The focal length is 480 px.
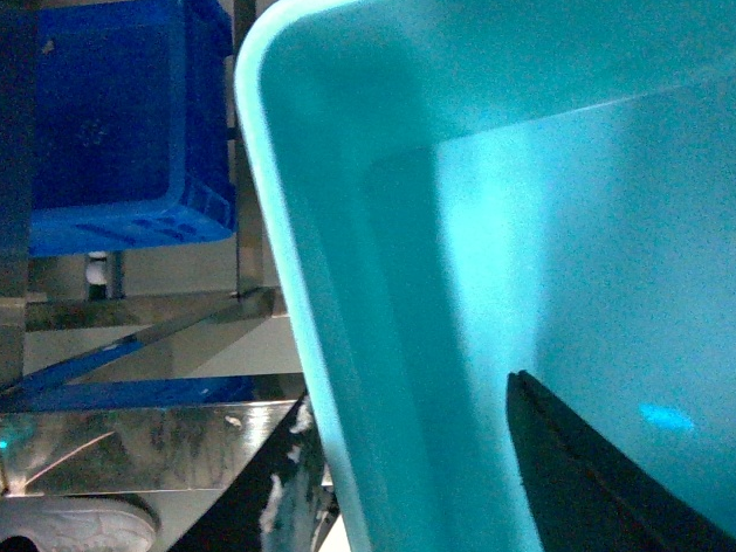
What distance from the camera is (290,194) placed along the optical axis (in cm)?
8.1

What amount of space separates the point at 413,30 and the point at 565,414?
2.93 inches

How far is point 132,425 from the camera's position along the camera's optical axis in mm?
193

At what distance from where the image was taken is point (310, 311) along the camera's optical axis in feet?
0.27

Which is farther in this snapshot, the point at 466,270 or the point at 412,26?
the point at 466,270

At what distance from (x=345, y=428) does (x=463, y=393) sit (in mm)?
94

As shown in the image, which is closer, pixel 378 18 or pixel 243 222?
pixel 378 18

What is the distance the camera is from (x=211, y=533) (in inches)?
2.42

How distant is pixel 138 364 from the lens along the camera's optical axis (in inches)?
12.11

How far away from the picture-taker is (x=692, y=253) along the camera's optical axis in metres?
0.16

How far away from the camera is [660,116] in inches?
6.18

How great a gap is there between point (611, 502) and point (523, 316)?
10.5 centimetres

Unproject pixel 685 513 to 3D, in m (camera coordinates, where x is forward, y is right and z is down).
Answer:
(0.062, 0.043, 0.033)

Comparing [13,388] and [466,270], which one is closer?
[466,270]

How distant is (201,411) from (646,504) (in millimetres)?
165

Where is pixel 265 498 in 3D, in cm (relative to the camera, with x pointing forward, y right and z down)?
(6.7, -1.5, 3.2)

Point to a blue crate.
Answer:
(124, 123)

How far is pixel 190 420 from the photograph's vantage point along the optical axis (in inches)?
7.45
